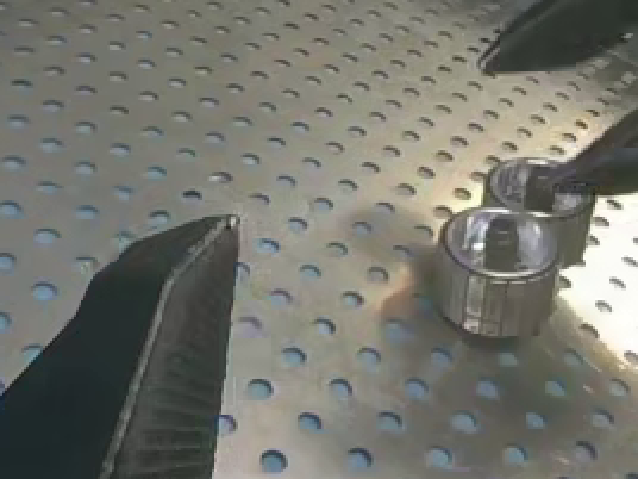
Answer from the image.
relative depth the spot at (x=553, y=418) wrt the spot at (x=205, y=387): 15.2 cm
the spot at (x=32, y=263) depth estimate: 23.9 cm
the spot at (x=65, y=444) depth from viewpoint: 6.7 cm
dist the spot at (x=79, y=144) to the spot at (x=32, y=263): 5.4 cm
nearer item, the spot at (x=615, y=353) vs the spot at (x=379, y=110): the spot at (x=615, y=353)
